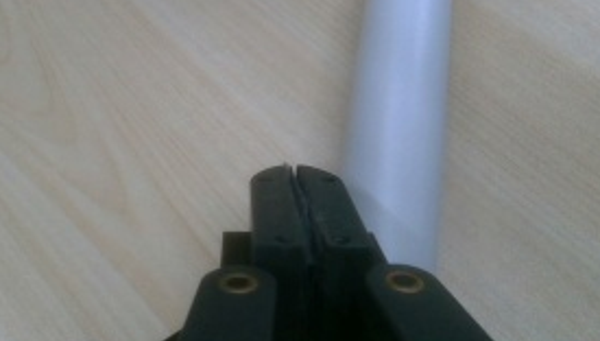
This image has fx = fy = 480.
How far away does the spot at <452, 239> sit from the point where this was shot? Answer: 131 millimetres
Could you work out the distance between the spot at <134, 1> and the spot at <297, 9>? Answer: 60 millimetres
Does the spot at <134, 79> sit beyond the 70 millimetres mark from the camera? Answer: Yes
